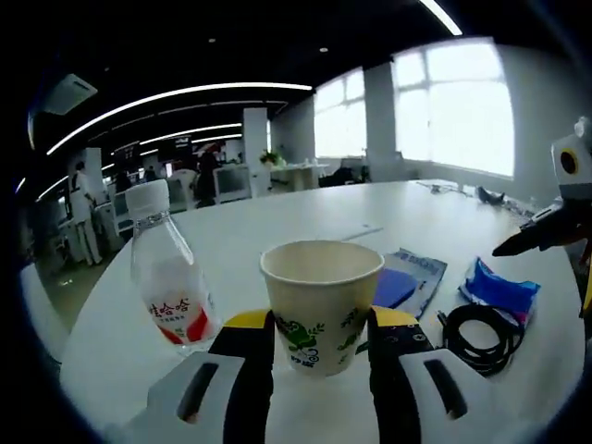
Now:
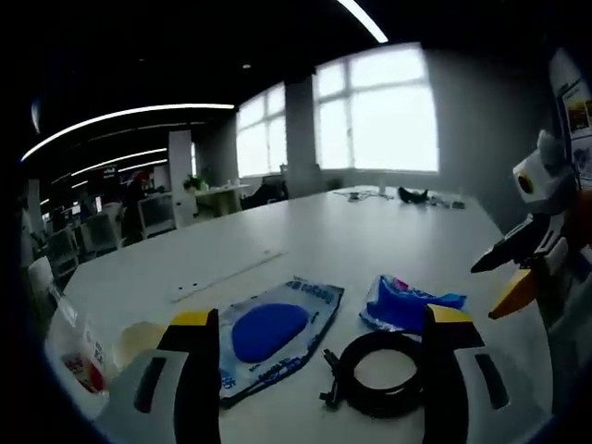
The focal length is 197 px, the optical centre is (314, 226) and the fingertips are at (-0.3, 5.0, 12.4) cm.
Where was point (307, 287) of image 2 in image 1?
[414, 259]
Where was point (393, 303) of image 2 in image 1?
[485, 283]
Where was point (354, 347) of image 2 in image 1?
[457, 313]
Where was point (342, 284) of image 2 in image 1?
[444, 260]
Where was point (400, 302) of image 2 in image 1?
[491, 282]
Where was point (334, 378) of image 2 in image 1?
[444, 335]
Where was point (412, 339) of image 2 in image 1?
[499, 314]
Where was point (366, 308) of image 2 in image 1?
[465, 283]
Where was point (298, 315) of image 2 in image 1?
[409, 282]
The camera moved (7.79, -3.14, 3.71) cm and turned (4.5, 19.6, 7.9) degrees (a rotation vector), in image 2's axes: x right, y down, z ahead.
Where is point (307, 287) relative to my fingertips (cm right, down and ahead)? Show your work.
In image 1: (414, 259)
Lens distortion: too large to triangulate
Depth by eye ≈ 29.4 cm
Right of the camera ≈ -1.1 cm
Down from the camera ≈ 9.3 cm
Offset = (right, down, depth) - fingertips = (-1.1, 9.3, 29.4) - (-0.3, 5.0, 12.4) = (-0.8, 4.3, 17.0) cm
Between the fingers? no
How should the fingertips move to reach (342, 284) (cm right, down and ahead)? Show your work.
In image 1: (444, 260)
Lens distortion: too large to triangulate
Depth by eye ≈ 32.9 cm
Right of the camera ≈ 4.8 cm
Down from the camera ≈ 10.0 cm
Offset = (right, down, depth) - fingertips = (4.8, 10.0, 32.9) - (-0.3, 5.0, 12.4) = (5.1, 5.0, 20.5) cm
Between the fingers? no
